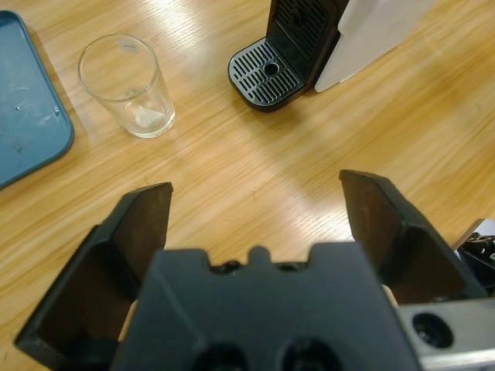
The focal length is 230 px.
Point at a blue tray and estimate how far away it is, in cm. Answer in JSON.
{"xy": [36, 131], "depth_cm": 26.8}
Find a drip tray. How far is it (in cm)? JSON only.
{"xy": [260, 73], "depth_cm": 28.9}
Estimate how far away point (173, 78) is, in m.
0.301
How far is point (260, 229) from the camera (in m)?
0.280
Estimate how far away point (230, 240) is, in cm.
27.4
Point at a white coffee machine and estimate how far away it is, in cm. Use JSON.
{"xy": [320, 42], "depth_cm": 23.3}
